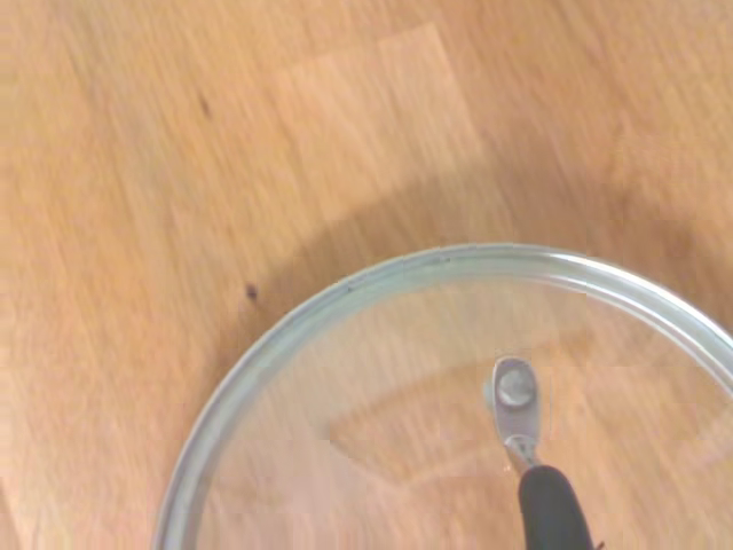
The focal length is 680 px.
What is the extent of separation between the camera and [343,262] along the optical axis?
0.236m

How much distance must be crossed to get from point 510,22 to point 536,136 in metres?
0.045

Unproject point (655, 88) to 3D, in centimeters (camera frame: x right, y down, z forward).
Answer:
(10.5, -7.1, 26.0)

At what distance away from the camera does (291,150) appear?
241mm

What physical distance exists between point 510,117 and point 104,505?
0.621 ft

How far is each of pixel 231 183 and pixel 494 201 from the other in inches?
3.64

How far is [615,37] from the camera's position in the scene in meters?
0.261

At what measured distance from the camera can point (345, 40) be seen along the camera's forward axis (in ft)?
0.814

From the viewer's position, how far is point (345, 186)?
24.1 cm

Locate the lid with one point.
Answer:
[378,390]

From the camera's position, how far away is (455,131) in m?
0.248

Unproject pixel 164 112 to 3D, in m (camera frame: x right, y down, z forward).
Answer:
(-0.073, -0.057, 0.238)

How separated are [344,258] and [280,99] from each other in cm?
6.1

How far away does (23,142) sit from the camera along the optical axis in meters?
0.231

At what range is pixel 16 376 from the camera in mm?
219
